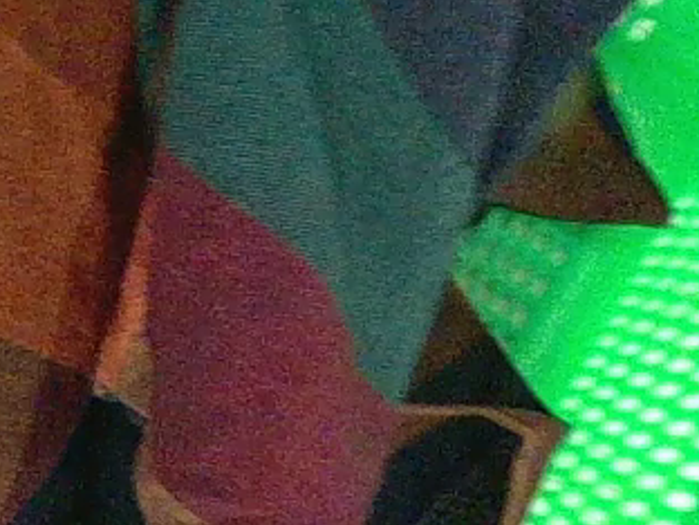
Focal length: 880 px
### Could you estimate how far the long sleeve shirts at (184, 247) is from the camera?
11.1 cm

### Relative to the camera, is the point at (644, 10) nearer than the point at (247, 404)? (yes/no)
no

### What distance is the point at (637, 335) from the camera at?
24.4 cm

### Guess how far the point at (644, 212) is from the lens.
27.4 cm

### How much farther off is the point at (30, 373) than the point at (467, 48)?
2.8 cm

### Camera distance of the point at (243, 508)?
11.0 cm

